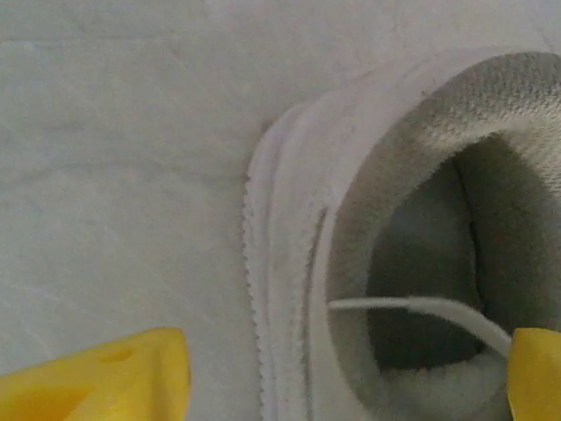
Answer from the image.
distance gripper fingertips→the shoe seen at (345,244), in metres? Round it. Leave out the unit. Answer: 0.03
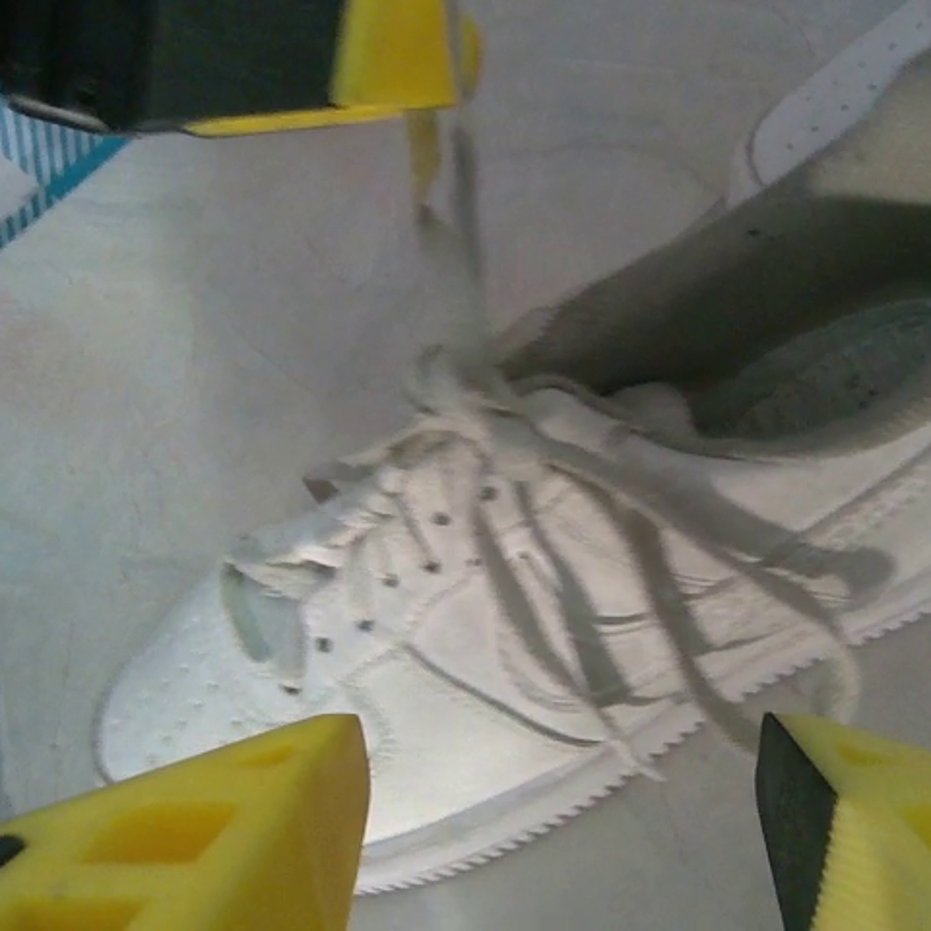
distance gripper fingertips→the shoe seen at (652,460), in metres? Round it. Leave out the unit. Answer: 0.06
